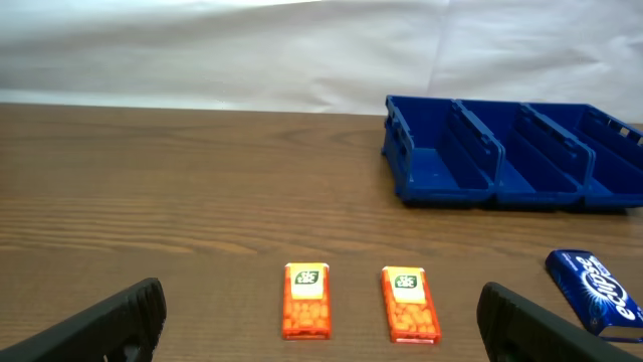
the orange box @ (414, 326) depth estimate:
24.9 centimetres
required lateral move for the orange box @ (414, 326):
right
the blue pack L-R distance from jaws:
right 22.0 centimetres
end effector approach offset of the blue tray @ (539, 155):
33.4 centimetres
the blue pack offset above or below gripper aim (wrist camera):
down 12.7 centimetres
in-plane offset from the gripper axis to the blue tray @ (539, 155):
right 26.7 centimetres; down 8.1 centimetres
